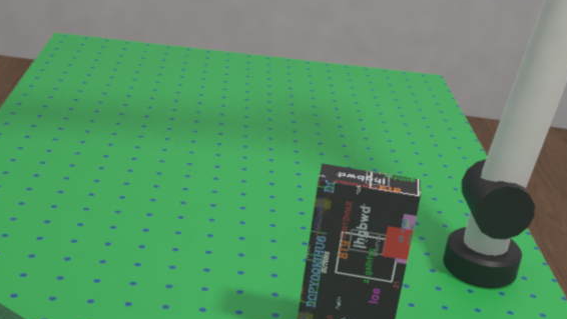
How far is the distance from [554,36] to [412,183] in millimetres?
225

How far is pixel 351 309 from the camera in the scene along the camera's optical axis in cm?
83.5

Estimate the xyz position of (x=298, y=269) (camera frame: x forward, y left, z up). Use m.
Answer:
(0.968, -0.016, -0.122)

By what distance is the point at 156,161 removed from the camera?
1.17 meters

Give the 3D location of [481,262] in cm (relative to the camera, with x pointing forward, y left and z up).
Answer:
(96.2, -22.0, -11.5)

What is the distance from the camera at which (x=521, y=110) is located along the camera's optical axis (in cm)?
90.7

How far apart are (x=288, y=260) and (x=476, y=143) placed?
50.2 centimetres

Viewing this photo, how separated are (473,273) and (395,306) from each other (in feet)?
0.58

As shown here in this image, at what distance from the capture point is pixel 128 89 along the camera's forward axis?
139.1 centimetres

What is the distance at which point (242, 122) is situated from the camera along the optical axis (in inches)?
52.19

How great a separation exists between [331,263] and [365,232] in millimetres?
47

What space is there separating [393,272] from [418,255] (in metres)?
0.22

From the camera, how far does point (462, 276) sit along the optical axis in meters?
0.98

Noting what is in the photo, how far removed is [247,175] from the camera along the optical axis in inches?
45.86

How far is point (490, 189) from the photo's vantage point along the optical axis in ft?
3.06

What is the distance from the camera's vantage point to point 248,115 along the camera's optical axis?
1354 mm

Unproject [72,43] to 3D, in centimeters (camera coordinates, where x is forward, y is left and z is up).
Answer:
(155.6, 37.1, 20.5)
